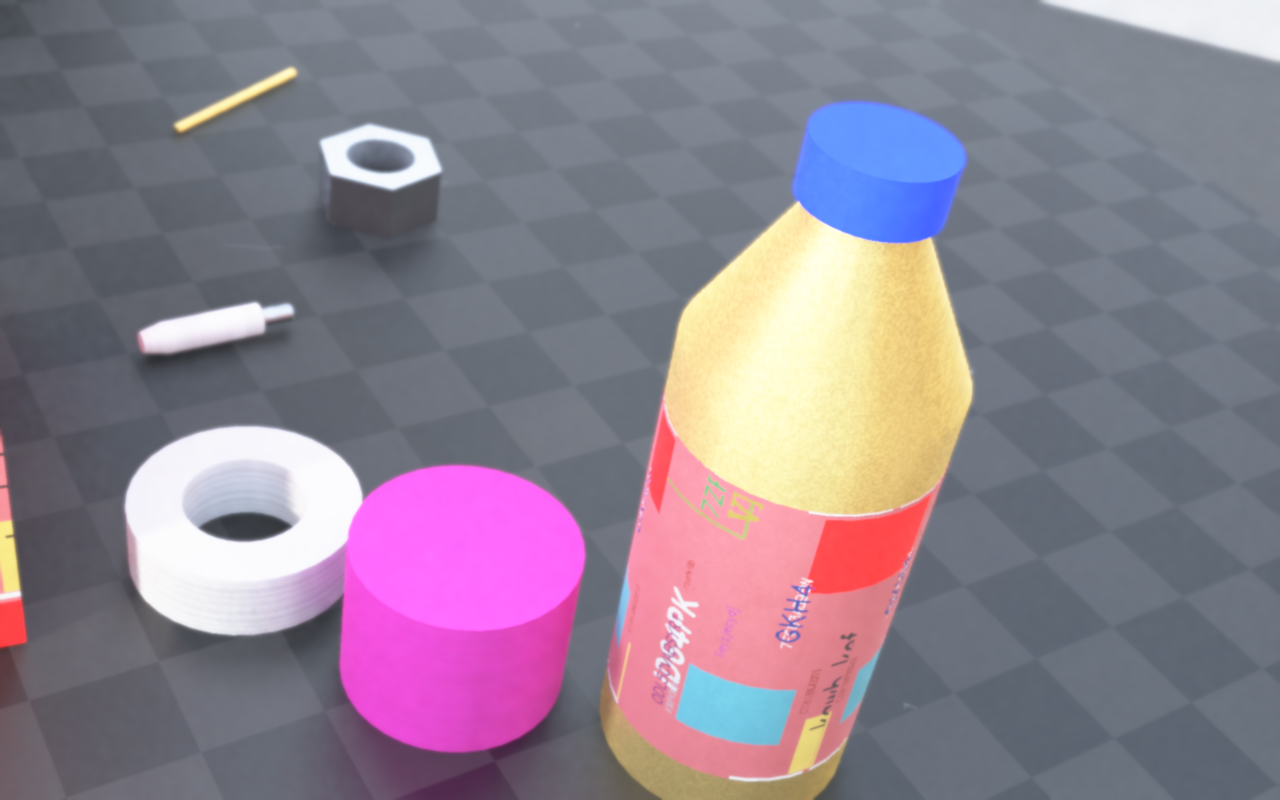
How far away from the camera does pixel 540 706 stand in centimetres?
37.6

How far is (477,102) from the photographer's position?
0.630 m

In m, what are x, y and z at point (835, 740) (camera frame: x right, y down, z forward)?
(0.046, 0.080, 0.363)

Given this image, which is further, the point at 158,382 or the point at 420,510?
the point at 158,382

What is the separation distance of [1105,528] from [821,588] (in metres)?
0.188

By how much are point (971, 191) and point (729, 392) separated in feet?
1.198

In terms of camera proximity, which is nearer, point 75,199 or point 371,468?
point 371,468

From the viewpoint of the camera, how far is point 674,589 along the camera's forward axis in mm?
334

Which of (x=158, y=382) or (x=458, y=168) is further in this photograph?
(x=458, y=168)

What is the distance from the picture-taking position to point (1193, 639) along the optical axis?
0.442m

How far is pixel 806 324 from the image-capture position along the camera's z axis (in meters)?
0.295

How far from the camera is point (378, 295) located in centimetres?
51.2

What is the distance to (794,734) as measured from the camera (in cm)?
35.0

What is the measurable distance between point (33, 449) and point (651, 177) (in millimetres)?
266

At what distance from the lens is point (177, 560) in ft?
1.240

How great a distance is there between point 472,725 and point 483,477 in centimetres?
6.1

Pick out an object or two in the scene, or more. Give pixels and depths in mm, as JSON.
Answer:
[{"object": "nut", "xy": [375, 193], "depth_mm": 530}, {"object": "plug", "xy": [212, 328], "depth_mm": 472}]

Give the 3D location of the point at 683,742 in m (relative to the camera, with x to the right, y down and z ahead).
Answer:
(0.010, 0.078, 0.354)
